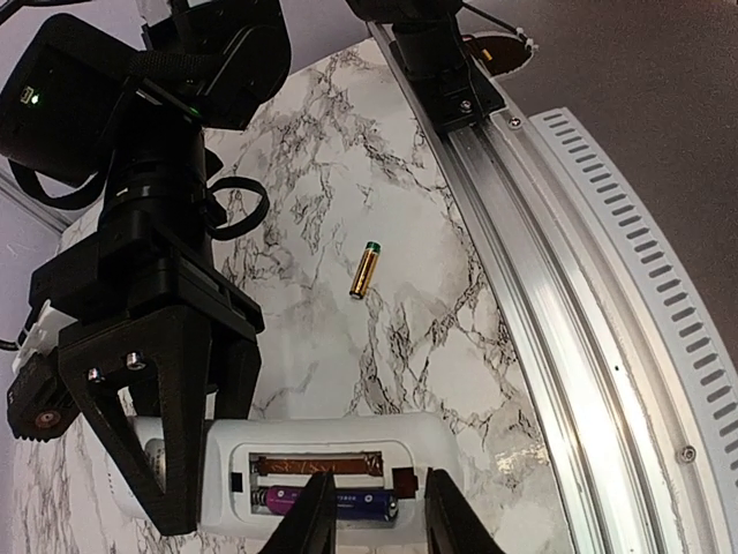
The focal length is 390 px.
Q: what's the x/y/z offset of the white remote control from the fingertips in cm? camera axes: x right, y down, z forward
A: -5.0, 0.7, 2.3
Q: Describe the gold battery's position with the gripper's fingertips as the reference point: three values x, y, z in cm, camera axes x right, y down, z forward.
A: -0.9, -6.4, 18.7
